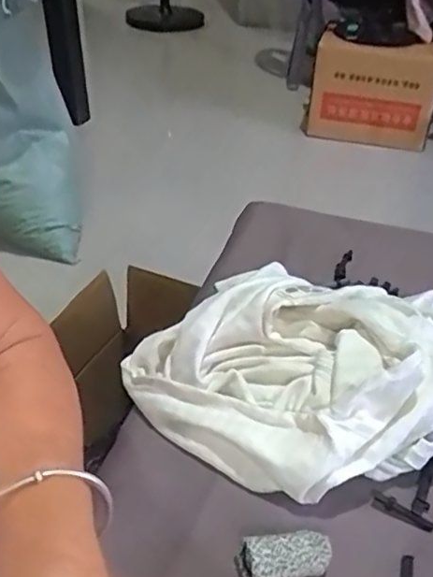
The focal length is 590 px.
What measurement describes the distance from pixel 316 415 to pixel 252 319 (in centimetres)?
9.1

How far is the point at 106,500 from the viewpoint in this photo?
26.1cm

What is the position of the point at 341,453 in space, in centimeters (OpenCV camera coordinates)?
(6.9, 9.1, 31.8)

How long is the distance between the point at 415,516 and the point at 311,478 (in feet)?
0.213

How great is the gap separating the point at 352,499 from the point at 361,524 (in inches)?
0.65

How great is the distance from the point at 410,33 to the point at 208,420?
1.801 m

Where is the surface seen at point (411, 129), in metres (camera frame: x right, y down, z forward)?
(0.628, -0.506, 1.906)

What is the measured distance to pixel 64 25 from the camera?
1826mm

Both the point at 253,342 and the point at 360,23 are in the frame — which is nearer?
the point at 253,342

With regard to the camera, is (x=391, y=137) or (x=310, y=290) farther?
(x=391, y=137)

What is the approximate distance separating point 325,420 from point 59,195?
1.226m

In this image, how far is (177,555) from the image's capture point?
0.309 metres

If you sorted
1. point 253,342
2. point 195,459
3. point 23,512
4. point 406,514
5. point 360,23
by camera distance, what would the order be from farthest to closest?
1. point 360,23
2. point 253,342
3. point 195,459
4. point 406,514
5. point 23,512

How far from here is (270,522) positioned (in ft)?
1.051

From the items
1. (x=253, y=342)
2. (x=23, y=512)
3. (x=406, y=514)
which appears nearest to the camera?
(x=23, y=512)

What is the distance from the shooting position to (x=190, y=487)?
0.346 m

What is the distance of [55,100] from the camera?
155.3 centimetres

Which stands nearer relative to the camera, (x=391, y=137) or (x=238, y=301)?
(x=238, y=301)

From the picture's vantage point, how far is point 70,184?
1463 millimetres

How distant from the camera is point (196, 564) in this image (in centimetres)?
30.5

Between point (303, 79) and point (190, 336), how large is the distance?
2.127 metres

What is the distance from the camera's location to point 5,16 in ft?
4.035

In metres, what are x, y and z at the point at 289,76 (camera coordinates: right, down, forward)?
(0.296, -0.847, 2.418)
